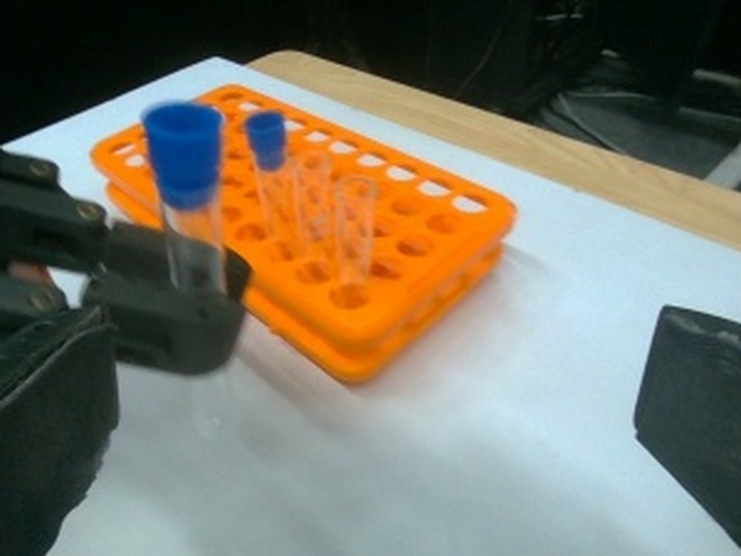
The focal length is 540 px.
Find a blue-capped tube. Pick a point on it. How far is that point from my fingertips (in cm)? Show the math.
Where the fingertips would meet: pixel (362, 327), depth ~ 11.2 cm
Blue-capped tube: pixel (184, 124), depth ~ 11.0 cm
Ahead = object depth - fingertip depth = 11.0 - 11.2 = -0.2 cm
Right of the fingertips ~ -3.7 cm
Down from the fingertips ~ -4.1 cm
Total distance = sqrt(ahead**2 + right**2 + down**2) = sqrt((-0.2)**2 + (-3.7)**2 + (-4.1)**2) = 5.5 cm
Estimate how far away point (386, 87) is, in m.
0.53
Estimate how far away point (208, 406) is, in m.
0.25
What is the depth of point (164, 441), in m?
0.24
